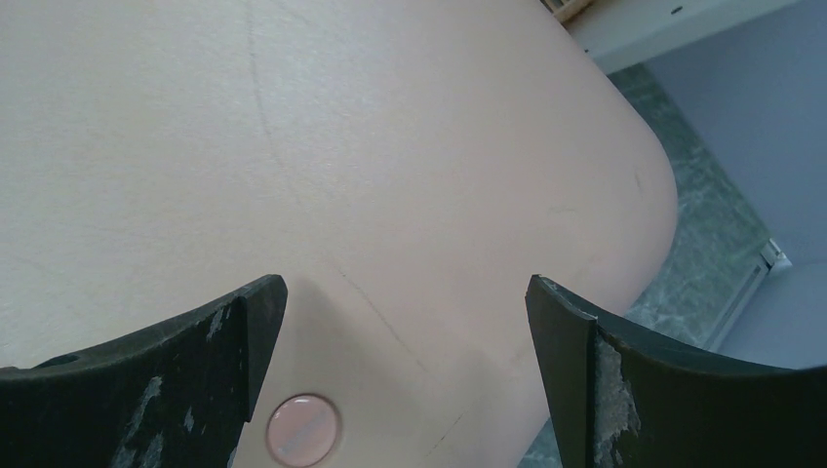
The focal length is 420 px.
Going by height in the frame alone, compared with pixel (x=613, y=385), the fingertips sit higher.
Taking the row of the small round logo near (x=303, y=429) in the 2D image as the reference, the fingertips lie above it.
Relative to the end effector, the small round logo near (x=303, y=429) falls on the left.
